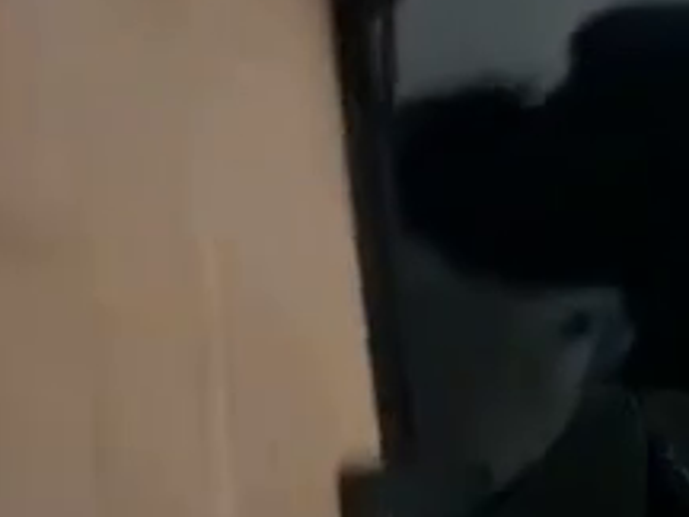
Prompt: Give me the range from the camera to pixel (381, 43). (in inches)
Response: 17.8

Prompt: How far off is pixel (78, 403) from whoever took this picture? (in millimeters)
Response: 374

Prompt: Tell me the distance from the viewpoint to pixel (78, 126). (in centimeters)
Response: 40.1

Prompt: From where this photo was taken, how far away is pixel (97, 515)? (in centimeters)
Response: 36.5

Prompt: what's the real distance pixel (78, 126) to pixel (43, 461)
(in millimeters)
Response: 121

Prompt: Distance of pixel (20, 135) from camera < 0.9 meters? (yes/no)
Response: Yes

